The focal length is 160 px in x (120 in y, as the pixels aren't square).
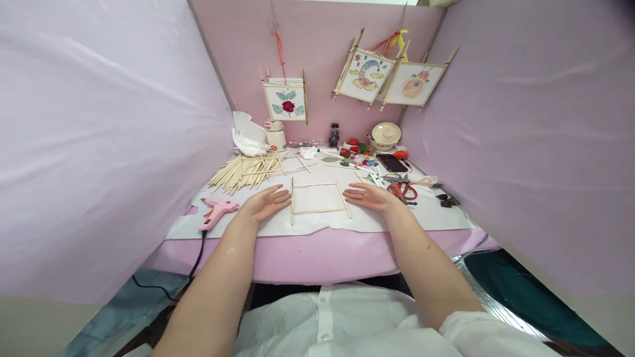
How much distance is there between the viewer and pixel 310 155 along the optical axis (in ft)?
2.32

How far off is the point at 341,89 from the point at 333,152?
329mm

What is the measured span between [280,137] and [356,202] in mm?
524

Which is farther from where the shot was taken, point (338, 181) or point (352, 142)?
point (352, 142)

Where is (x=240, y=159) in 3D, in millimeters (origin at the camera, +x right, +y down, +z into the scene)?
(-340, -108, 674)

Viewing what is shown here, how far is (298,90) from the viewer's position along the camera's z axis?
53.6 cm

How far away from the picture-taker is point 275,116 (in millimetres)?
597

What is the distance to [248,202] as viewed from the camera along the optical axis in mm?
361

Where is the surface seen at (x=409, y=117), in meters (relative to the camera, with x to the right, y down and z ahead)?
(0.390, -0.359, 0.705)

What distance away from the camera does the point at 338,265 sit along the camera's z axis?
0.34 meters

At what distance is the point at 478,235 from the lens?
17.66 inches

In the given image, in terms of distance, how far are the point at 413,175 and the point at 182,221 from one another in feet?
2.45

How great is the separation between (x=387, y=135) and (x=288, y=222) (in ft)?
2.17

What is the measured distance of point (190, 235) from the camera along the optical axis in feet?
1.28

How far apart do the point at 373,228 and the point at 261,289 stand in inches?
15.32

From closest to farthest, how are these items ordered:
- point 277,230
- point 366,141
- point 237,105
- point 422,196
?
point 277,230
point 422,196
point 237,105
point 366,141

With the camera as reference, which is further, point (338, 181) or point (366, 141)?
point (366, 141)

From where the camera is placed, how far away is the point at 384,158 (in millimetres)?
786

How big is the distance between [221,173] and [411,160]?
784 millimetres

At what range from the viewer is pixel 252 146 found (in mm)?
704

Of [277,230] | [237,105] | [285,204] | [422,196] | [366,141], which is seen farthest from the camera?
[366,141]

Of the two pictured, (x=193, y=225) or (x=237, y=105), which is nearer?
(x=193, y=225)

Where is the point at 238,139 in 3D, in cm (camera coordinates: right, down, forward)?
(-35.6, -22.2, 68.7)
